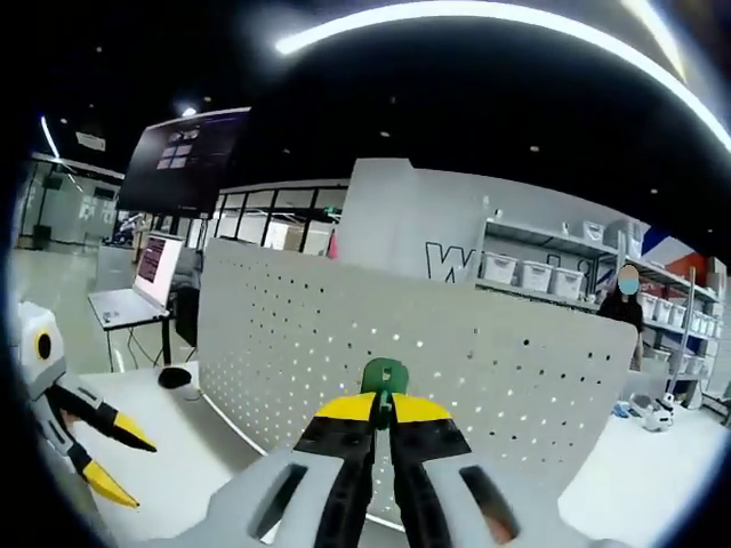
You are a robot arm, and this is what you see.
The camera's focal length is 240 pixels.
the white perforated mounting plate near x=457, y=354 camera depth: 0.218 m
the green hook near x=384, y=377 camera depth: 0.122 m
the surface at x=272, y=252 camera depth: 0.328 m
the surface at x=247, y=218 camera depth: 4.846 m
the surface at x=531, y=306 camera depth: 0.193 m
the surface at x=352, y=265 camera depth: 0.272 m
